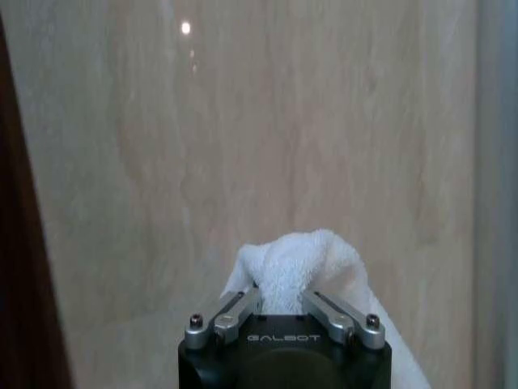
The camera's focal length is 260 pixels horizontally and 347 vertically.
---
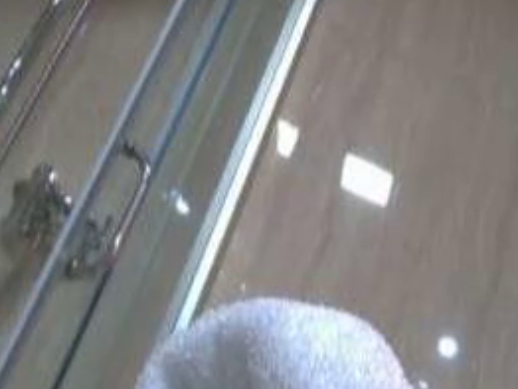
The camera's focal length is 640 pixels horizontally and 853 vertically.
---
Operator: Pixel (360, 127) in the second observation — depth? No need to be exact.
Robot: about 1.40 metres
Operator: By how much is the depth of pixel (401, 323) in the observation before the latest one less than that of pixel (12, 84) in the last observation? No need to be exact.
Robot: 1.09 metres
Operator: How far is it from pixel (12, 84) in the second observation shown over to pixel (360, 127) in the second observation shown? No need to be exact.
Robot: about 0.74 metres
